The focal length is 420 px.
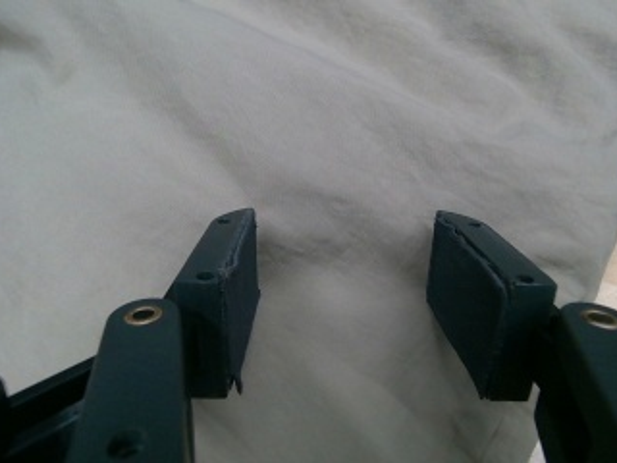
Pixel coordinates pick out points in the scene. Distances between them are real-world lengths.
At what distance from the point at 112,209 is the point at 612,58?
0.162m

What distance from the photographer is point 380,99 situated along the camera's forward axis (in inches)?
4.84

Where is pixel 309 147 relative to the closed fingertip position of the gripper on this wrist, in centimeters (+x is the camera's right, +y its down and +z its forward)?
(-0.9, -3.0, 0.6)

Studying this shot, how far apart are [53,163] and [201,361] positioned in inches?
3.21

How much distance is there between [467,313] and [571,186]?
54 millimetres

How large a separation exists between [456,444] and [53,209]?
0.112m

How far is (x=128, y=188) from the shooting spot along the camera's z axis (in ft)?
0.372

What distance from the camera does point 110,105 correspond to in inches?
5.13

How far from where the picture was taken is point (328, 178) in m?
0.111

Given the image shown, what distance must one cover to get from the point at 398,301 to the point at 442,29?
0.097 meters

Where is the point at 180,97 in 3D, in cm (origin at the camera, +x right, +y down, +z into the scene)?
(-3.9, -4.1, 12.8)

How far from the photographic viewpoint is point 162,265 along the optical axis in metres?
0.102

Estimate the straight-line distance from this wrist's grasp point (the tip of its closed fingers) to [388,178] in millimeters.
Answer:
24

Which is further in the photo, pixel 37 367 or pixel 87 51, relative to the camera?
pixel 87 51

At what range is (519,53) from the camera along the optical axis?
0.135 meters

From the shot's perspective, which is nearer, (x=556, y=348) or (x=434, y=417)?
(x=556, y=348)

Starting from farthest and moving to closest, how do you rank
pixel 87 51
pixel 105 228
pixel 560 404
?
pixel 87 51 > pixel 105 228 > pixel 560 404

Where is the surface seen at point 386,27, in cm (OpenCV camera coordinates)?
(2.6, -6.8, 13.9)

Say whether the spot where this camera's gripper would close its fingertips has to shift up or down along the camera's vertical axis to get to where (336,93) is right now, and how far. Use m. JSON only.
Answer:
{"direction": "up", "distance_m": 0.048}

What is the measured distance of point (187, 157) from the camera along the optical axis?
0.119 meters

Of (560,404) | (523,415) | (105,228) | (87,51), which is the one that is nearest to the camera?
(560,404)

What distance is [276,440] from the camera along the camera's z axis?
8.8 centimetres

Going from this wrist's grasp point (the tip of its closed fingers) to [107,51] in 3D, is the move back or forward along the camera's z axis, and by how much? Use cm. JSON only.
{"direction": "forward", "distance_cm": 2.5}

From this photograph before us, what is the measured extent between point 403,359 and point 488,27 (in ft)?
0.371

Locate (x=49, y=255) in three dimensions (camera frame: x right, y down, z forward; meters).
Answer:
(-0.064, 0.006, 0.103)

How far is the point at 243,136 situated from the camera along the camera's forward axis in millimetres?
120

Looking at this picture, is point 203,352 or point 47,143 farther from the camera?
point 47,143
